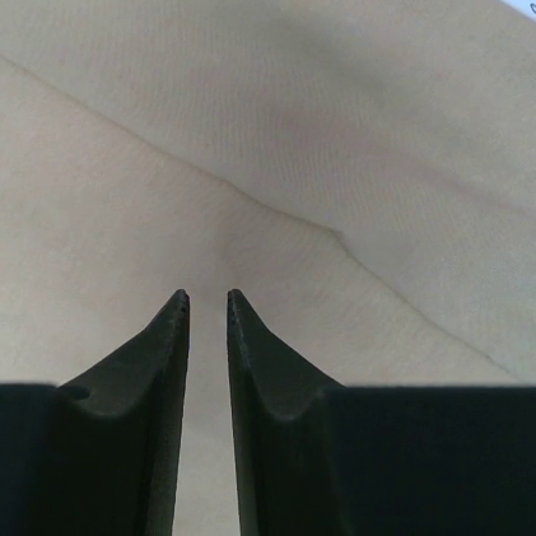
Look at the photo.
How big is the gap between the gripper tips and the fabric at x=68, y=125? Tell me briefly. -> The fabric at x=68, y=125 sits 0.085m from the gripper's fingertips.
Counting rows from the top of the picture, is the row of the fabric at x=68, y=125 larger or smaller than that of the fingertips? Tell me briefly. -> The row number is smaller for the fabric at x=68, y=125.
